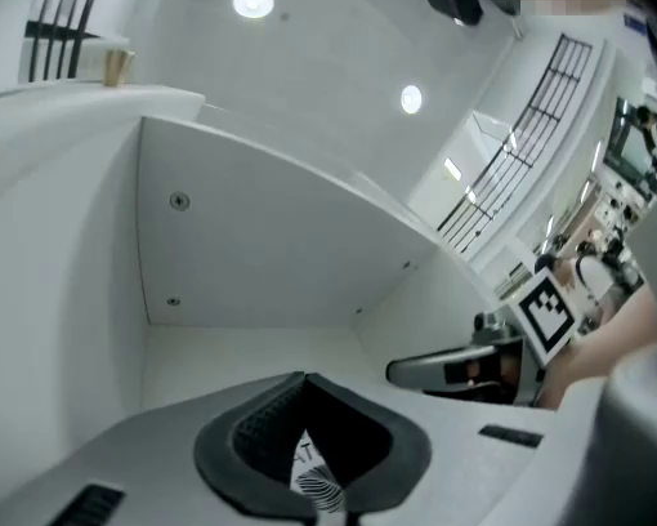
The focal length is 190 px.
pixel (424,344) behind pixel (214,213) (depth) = 7 inches
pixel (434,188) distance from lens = 184 inches
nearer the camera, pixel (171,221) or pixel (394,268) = pixel (171,221)
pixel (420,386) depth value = 6 inches
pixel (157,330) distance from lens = 7 inches
